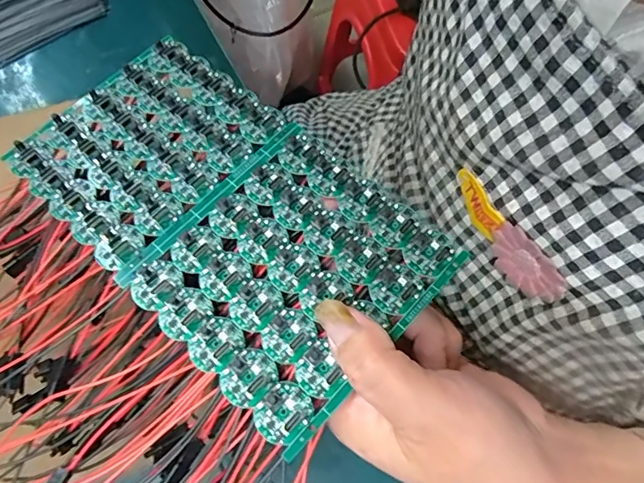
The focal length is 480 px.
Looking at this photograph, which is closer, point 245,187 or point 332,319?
point 332,319

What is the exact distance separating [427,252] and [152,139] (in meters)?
0.142

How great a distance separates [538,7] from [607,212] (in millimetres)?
78

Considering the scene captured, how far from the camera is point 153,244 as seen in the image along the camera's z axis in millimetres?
206

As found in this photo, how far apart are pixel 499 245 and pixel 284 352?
0.115m

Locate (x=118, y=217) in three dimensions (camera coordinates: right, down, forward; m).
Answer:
(-0.092, -0.011, 0.214)

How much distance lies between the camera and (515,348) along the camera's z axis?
254mm

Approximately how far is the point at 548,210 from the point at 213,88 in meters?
0.168

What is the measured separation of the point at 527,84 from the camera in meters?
0.191

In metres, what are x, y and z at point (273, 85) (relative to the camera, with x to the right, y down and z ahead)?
(-0.073, -0.231, 0.710)

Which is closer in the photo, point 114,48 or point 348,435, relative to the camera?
point 348,435

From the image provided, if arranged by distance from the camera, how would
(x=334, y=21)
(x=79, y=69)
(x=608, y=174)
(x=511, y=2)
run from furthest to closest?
(x=334, y=21), (x=79, y=69), (x=511, y=2), (x=608, y=174)

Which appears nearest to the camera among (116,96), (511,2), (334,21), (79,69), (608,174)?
(608,174)

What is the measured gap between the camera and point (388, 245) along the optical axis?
0.204 meters

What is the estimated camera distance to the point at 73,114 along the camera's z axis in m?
0.243

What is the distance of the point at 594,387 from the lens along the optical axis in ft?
0.796

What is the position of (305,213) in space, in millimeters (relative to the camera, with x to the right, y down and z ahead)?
(-7, -12, 210)

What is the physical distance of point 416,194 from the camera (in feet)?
0.990

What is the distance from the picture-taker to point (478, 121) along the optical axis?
0.698 feet

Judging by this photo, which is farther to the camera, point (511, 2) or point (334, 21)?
point (334, 21)

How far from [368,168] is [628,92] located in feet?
0.917

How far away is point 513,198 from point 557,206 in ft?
0.069

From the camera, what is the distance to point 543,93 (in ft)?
0.606
